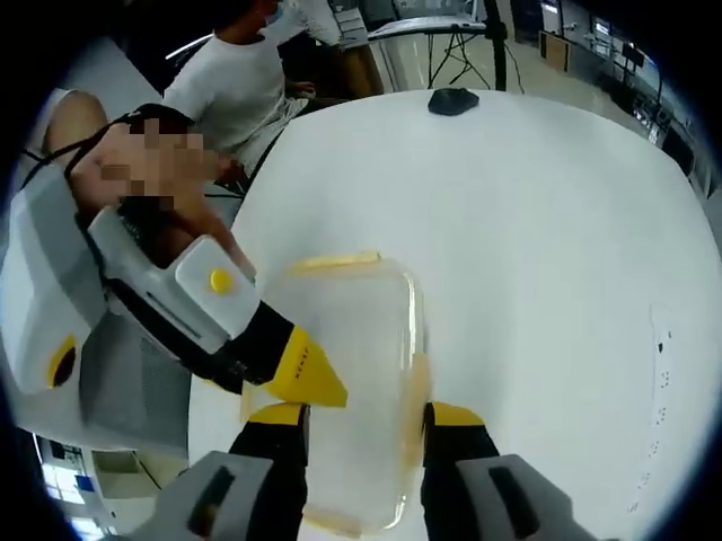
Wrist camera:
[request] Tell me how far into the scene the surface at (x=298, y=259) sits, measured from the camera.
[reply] 0.260 metres
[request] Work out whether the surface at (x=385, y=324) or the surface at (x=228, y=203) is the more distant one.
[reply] The surface at (x=228, y=203)
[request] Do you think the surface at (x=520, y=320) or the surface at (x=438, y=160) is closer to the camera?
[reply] The surface at (x=520, y=320)
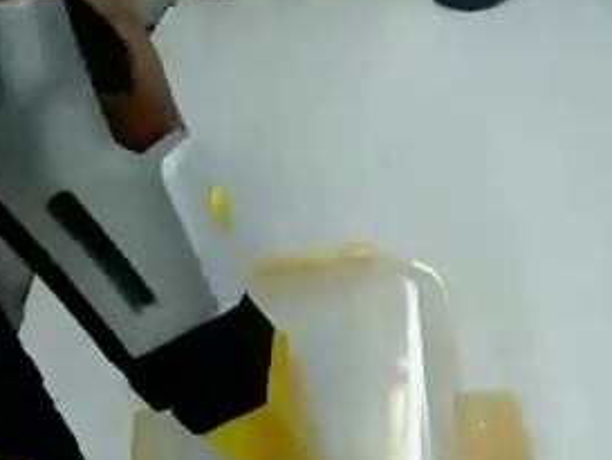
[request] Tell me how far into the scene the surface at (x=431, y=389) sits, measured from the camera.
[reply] 0.207 metres
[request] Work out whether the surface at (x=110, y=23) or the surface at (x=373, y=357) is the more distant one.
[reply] The surface at (x=373, y=357)
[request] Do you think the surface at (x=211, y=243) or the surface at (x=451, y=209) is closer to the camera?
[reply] The surface at (x=211, y=243)
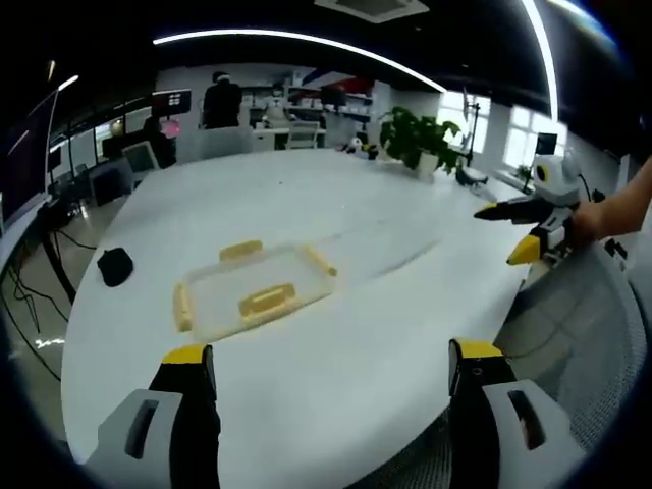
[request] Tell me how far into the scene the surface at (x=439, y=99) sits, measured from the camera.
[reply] 3.989 metres
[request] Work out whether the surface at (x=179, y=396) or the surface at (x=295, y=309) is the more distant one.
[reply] The surface at (x=295, y=309)
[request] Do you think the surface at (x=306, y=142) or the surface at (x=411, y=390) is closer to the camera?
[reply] The surface at (x=411, y=390)
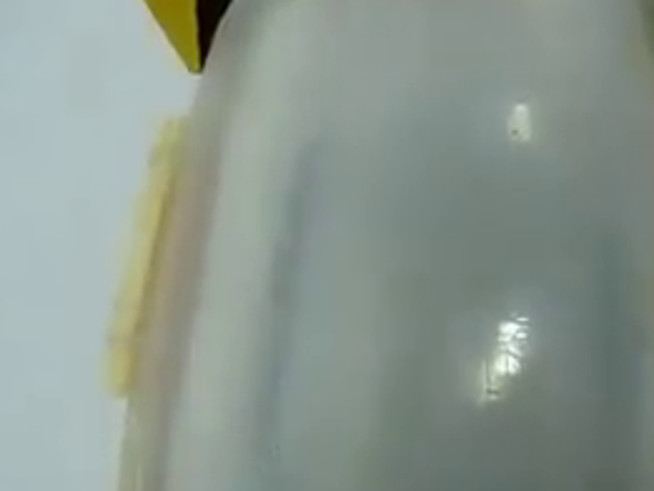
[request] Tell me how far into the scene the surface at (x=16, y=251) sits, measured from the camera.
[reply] 0.227 metres
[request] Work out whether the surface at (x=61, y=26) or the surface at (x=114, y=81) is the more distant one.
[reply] The surface at (x=61, y=26)
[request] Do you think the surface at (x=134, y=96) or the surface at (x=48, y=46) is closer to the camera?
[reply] The surface at (x=134, y=96)
